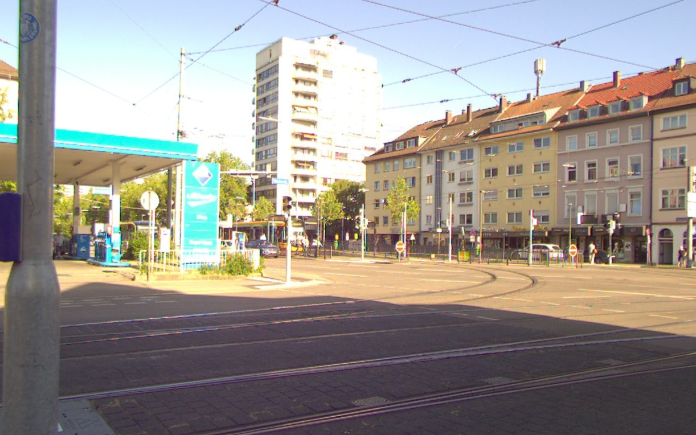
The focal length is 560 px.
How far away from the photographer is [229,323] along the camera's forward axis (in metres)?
8.35

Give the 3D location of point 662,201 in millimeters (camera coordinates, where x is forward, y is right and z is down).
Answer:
(58324, 29841, -1348)

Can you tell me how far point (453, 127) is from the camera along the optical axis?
8252 centimetres

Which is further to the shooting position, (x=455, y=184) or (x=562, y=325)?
(x=455, y=184)

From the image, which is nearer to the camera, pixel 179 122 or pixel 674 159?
pixel 179 122

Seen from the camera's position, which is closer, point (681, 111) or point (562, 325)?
point (562, 325)

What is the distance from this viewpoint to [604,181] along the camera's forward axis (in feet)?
205

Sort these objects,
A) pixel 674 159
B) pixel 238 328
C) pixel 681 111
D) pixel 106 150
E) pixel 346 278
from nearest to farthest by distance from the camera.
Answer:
1. pixel 238 328
2. pixel 346 278
3. pixel 106 150
4. pixel 681 111
5. pixel 674 159

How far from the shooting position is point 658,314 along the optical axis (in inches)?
448

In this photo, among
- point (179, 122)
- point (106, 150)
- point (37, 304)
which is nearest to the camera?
point (37, 304)

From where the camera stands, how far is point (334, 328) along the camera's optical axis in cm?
844

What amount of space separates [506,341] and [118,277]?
12.6 m

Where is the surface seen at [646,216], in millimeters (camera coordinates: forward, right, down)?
(59162, 28869, 14)

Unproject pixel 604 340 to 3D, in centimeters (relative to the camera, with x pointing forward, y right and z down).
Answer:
(815, 347, 164)

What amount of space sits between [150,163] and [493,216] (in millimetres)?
54073

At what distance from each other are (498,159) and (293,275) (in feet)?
187

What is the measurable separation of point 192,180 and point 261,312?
1065 cm

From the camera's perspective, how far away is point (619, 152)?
202ft

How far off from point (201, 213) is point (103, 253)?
7.51 metres

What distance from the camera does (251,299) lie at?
39.4 ft

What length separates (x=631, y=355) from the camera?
7.14m

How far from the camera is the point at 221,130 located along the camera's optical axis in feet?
103

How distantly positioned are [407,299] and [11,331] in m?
8.07
